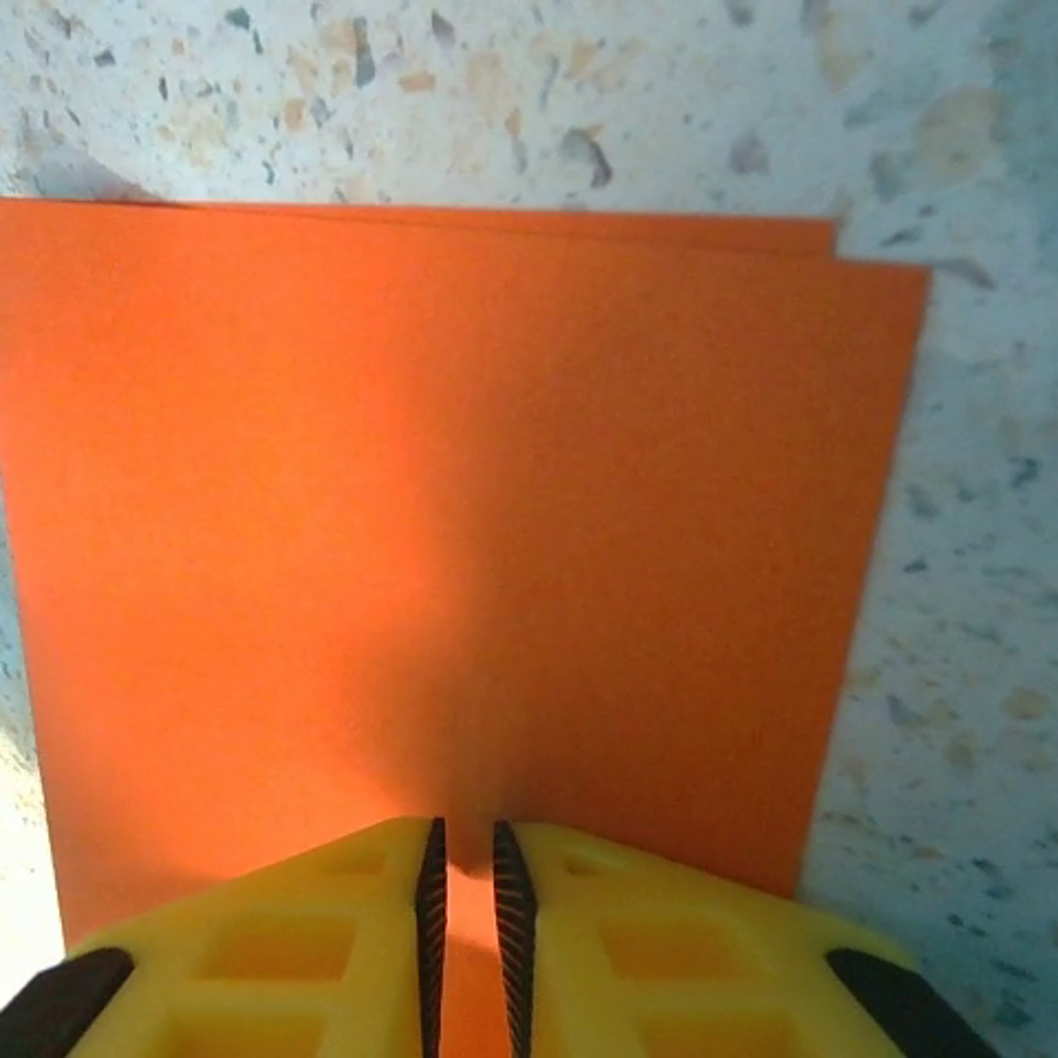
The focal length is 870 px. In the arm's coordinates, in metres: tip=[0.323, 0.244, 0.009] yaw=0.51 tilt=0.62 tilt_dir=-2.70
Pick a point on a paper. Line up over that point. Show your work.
Paper: pixel (437, 508)
Where the gripper would land: (481, 851)
Error right in the image ≈ -0.004 m
Error up in the image ≈ 0.039 m
Image right, in the arm's axes = (cos(yaw), sin(yaw)) = (cos(0.51), sin(0.51)) = (0.873, 0.488)
Image up, in the arm's axes = (-sin(yaw), cos(yaw)) = (-0.488, 0.873)
Move = error right * image right + error up * image up = -0.004 * (0.873, 0.488) + 0.039 * (-0.488, 0.873) = (-0.023, 0.032) m
New position = tip + move = (0.323, 0.244) + (-0.023, 0.032) = (0.300, 0.276) m
Length of the move = sqrt((-0.023)^2 + 0.032^2) = 0.039 m
Lined up to begin with (within 0.02 m)? 0.039 >= 0.02, so no
